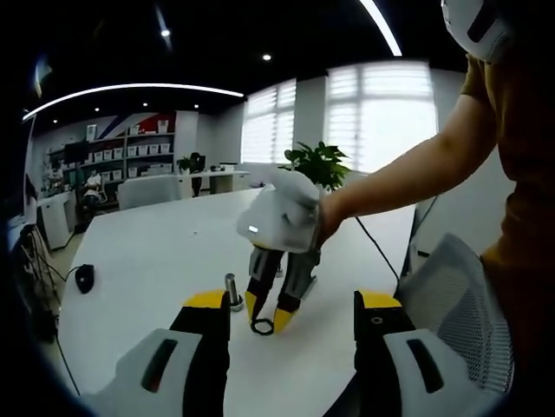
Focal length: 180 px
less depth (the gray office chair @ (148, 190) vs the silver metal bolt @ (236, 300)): the silver metal bolt
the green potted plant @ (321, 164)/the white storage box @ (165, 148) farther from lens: the white storage box
